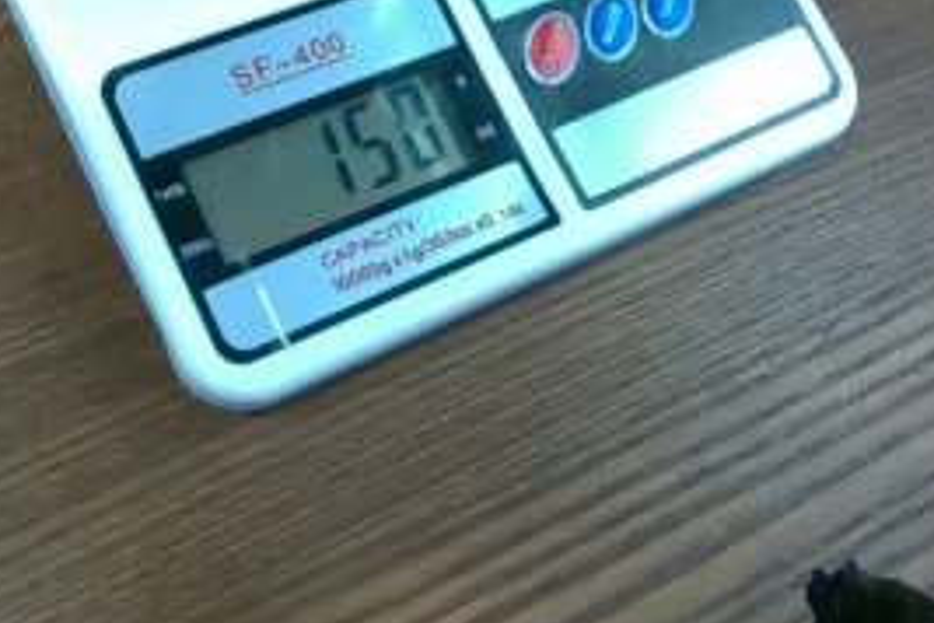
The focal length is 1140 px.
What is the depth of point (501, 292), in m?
0.20
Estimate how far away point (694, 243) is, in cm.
23.0
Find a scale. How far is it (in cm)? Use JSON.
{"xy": [428, 36], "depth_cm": 21.1}
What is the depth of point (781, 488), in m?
0.21
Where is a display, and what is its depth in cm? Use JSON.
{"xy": [351, 155], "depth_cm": 20.1}
